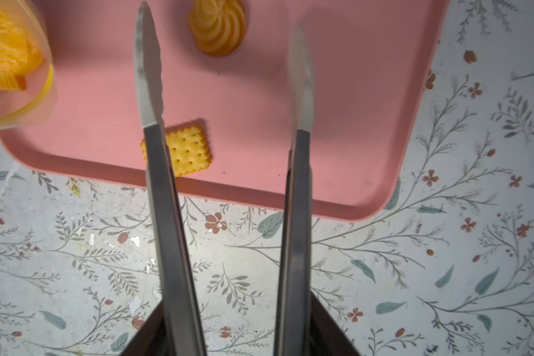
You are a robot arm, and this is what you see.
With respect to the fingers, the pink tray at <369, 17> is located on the right.
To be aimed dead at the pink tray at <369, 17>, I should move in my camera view up.
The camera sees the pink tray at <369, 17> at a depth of seventeen centimetres.
